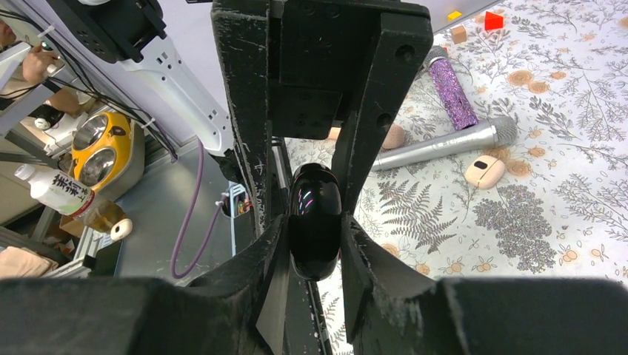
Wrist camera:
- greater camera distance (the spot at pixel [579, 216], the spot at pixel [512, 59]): The spot at pixel [512, 59].
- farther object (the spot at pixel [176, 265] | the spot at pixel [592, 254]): The spot at pixel [176, 265].
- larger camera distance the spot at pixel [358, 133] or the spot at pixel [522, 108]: The spot at pixel [522, 108].
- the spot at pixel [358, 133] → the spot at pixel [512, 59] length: 61 centimetres.
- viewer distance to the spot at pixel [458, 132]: 51 centimetres.
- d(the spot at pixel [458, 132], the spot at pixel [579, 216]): 20 centimetres.
